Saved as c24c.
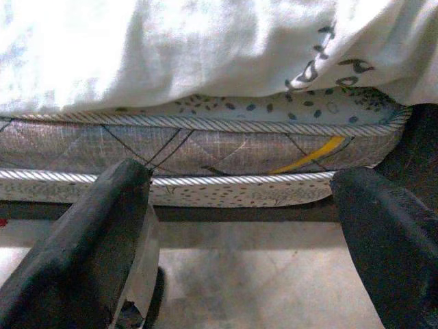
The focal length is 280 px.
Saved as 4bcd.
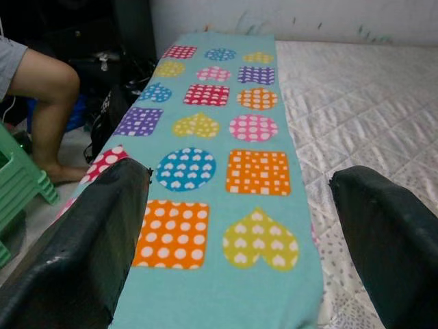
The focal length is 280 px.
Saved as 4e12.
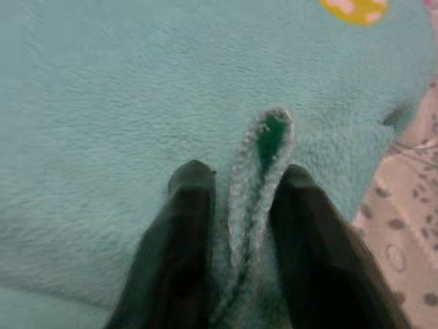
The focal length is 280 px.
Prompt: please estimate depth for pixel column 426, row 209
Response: 120 millimeters

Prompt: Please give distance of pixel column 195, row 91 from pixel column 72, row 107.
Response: 47 millimeters

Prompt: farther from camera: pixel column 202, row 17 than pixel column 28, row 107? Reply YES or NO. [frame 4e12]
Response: YES

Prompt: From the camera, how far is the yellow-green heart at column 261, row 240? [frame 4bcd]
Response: 488 millimeters

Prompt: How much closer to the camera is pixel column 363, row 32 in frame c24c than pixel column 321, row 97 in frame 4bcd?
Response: 768 millimeters

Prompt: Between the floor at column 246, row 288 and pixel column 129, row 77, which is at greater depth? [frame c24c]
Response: the floor at column 246, row 288

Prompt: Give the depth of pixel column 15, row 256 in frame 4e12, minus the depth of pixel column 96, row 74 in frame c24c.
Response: -79 millimeters

